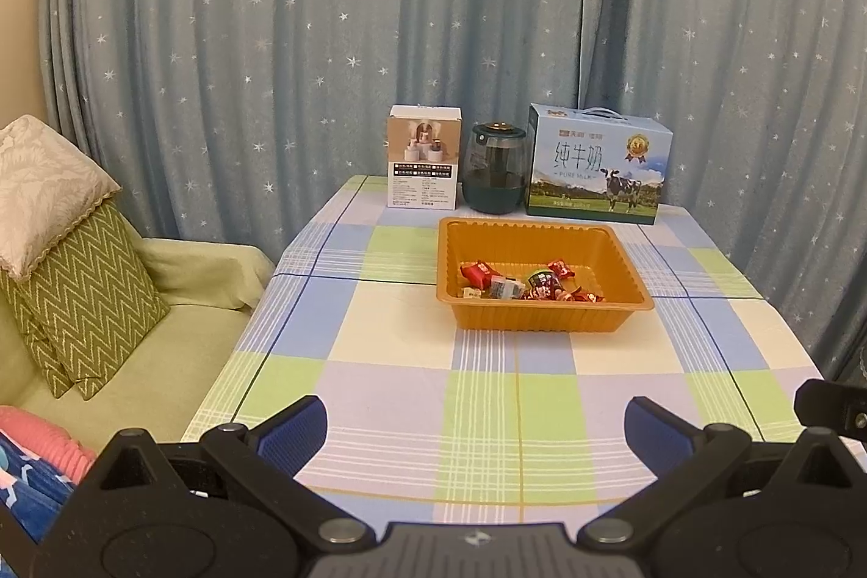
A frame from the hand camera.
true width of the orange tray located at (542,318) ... 279 mm
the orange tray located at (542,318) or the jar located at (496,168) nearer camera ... the orange tray
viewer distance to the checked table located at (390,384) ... 495 mm
